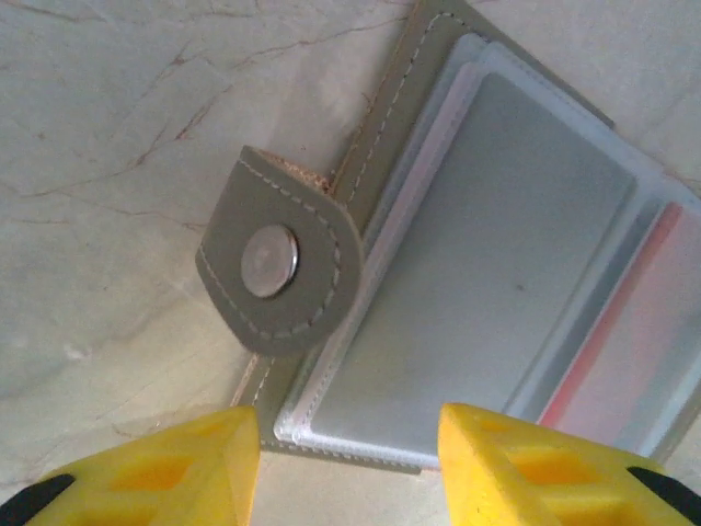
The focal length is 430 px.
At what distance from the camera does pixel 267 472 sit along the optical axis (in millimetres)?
107

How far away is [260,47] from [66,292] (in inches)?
2.26

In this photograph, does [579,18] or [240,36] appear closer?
[240,36]

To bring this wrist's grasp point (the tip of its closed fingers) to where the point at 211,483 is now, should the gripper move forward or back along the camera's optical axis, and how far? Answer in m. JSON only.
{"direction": "back", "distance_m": 0.029}

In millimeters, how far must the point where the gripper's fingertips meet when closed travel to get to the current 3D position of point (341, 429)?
9

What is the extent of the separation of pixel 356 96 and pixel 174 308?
0.183ft

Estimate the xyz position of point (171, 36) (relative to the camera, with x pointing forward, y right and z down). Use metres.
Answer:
(0.072, -0.029, -0.038)

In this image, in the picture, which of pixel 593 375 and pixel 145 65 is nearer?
pixel 145 65

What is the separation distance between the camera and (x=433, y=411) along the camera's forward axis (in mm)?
107

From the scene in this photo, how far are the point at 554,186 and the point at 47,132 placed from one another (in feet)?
0.331

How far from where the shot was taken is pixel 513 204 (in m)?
0.095

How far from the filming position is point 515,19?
91 millimetres

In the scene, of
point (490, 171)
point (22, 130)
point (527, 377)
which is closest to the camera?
point (22, 130)

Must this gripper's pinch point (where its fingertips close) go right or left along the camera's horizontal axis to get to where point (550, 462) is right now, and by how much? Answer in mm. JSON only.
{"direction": "right", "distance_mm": 33}

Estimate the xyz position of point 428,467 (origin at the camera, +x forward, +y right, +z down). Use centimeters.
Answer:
(11.6, 2.3, 5.5)

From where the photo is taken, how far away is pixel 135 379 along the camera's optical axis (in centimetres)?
8.9

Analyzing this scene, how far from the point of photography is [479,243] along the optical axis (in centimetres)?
9.6

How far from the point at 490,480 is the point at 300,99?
0.073 meters

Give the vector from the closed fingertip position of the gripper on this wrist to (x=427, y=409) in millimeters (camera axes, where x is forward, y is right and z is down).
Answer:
(13, 20, 1)

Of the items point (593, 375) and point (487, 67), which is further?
point (593, 375)

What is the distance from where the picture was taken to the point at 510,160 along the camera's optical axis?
93mm

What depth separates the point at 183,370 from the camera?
0.092 m

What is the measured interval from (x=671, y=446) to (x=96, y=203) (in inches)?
8.20

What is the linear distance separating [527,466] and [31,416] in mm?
93

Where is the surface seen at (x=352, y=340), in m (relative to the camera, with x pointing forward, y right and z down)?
(0.094, 0.002, 0.016)

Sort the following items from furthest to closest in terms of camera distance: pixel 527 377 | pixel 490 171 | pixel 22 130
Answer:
pixel 527 377
pixel 490 171
pixel 22 130

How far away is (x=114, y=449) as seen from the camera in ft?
0.231
